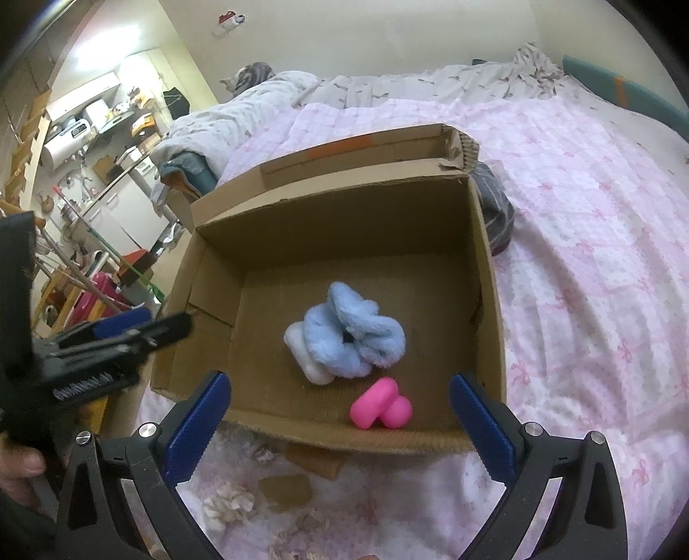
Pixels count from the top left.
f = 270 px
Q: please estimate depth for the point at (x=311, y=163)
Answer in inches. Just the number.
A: 13.9
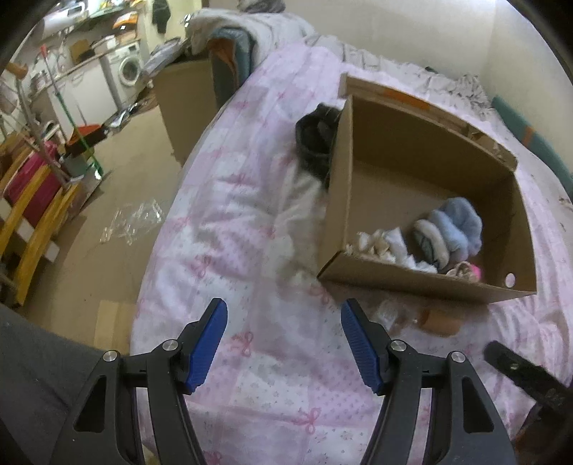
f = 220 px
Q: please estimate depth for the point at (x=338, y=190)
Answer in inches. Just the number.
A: 7.1
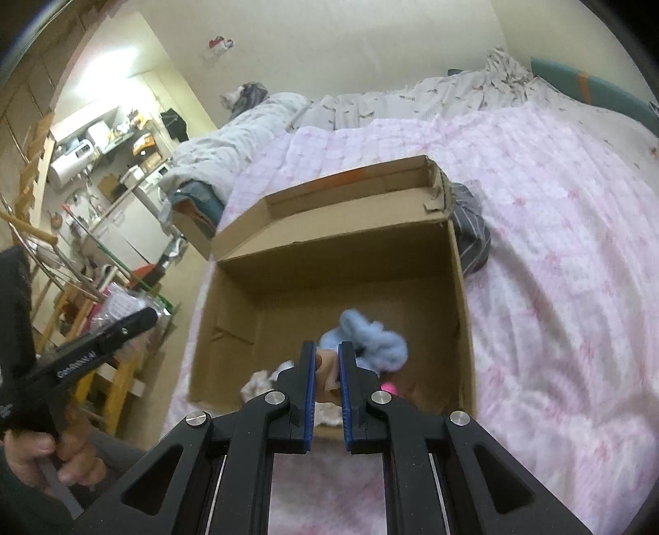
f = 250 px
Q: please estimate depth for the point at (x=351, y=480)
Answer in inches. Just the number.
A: 7.8
